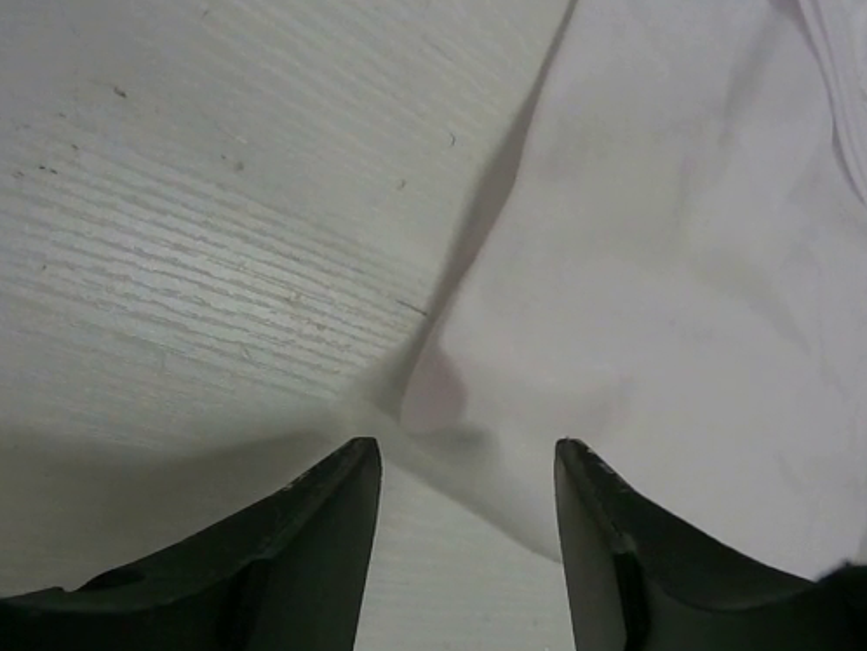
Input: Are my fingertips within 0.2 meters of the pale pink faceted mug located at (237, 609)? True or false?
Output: not in view
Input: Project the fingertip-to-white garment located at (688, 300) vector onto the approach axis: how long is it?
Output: 0.102 meters
